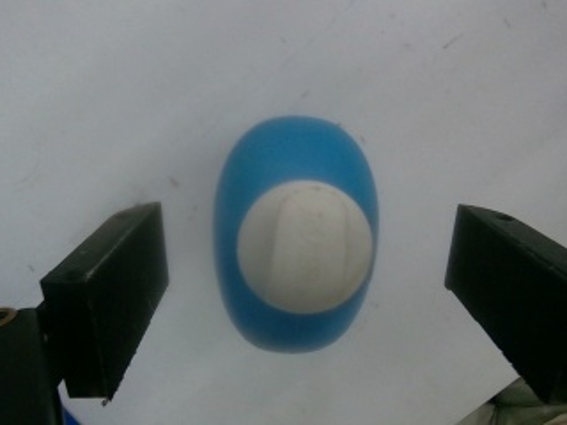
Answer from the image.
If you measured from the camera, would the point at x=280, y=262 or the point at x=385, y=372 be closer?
That would be the point at x=280, y=262.
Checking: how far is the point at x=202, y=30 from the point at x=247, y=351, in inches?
My estimate is 9.3 in.
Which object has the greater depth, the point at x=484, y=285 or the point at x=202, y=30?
I'd go with the point at x=202, y=30.
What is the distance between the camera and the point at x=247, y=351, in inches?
Depth: 11.5 in.
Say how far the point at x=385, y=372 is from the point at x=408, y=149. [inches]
It comes to 6.7 in.
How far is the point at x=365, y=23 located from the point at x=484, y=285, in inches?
Approximately 9.0 in.
